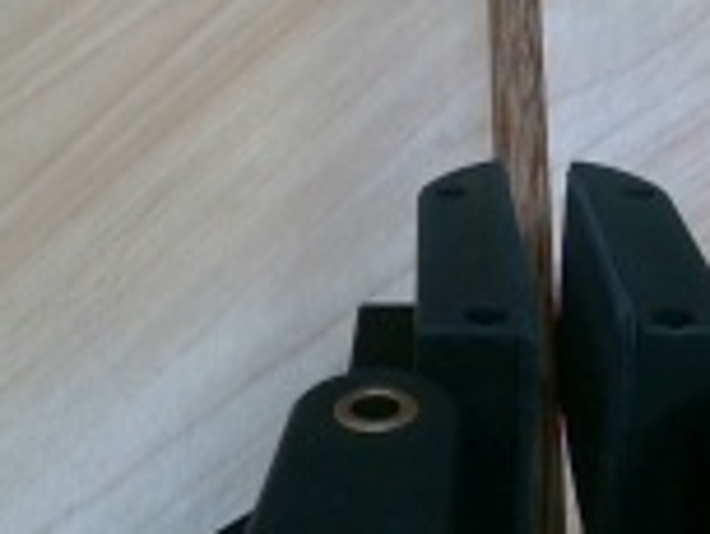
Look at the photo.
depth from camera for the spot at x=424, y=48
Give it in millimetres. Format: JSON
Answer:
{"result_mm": 185}
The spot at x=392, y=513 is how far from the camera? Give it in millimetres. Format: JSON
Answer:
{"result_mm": 63}
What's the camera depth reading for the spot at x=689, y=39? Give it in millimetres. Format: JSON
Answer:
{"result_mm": 178}
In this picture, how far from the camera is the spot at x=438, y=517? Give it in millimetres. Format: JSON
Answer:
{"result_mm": 62}
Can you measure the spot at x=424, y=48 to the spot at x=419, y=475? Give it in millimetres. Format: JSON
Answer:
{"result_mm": 131}
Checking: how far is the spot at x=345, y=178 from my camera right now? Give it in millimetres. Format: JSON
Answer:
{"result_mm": 177}
